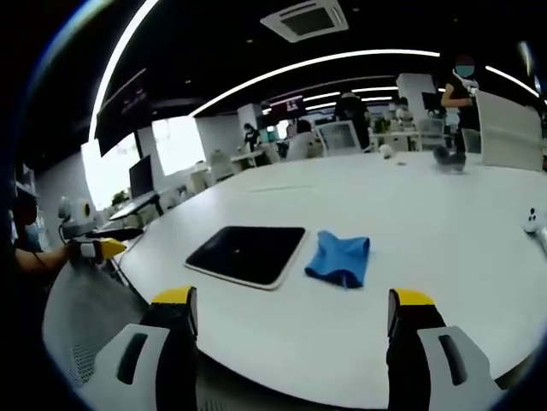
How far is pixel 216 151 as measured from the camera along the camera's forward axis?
3.878 meters

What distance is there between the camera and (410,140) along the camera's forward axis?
7.171 feet

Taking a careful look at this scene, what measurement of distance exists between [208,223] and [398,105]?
4.492 meters

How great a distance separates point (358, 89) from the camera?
4.535 meters

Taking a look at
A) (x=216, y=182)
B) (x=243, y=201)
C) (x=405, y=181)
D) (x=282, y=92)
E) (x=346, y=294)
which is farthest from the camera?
(x=282, y=92)

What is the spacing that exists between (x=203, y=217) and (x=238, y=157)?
346.4 centimetres

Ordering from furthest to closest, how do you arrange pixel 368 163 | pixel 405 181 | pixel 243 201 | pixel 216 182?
1. pixel 216 182
2. pixel 368 163
3. pixel 243 201
4. pixel 405 181

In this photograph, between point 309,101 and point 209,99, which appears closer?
point 209,99

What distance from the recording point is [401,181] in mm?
494

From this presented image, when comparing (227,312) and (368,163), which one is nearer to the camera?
(227,312)

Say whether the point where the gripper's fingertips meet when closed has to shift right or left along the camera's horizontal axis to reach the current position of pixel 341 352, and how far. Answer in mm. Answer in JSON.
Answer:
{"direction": "right", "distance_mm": 45}

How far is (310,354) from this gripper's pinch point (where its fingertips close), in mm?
90

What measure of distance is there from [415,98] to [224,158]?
17.264 feet

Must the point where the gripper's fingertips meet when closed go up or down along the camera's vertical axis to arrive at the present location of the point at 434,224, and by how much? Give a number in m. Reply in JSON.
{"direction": "up", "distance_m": 0.027}

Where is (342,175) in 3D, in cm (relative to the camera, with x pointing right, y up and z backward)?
(23.5, 13.9, -68.9)

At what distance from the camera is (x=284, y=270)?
0.861 feet

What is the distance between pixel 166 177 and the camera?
4345mm

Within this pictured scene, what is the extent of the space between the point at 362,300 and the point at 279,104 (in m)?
3.326

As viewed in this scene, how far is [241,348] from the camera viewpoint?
15.4 centimetres

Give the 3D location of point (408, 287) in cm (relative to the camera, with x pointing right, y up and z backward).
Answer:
(15.6, -9.7, -17.2)

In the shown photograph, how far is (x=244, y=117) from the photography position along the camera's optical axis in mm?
5749

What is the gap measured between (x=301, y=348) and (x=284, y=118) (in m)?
3.293

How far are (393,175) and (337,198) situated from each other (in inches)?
10.96

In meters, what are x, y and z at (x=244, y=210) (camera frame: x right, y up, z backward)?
(-0.125, -0.001, -0.564)

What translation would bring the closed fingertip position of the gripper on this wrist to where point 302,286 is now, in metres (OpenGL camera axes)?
(0.015, -0.049, -0.102)

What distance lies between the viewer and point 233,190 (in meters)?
0.864

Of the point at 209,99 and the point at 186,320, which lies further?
the point at 209,99
